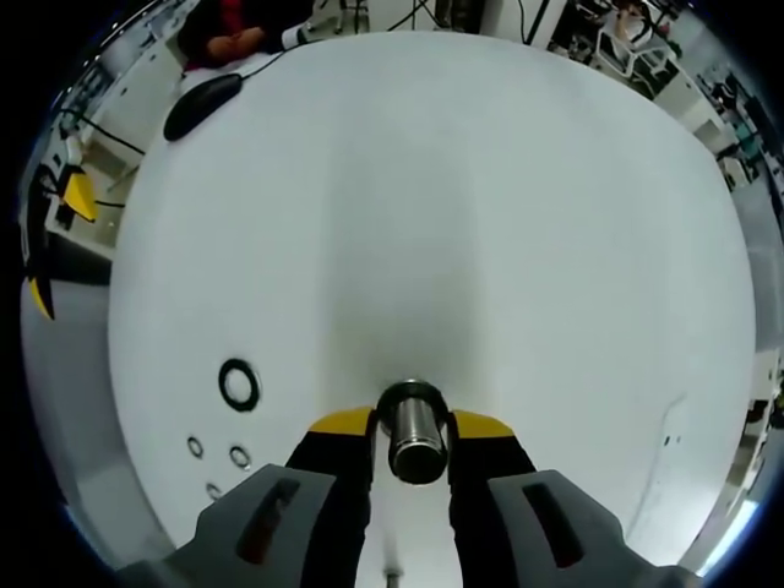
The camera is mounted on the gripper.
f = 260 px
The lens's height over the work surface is 141 millimeters.
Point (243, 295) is 0 millimeters above the work surface.
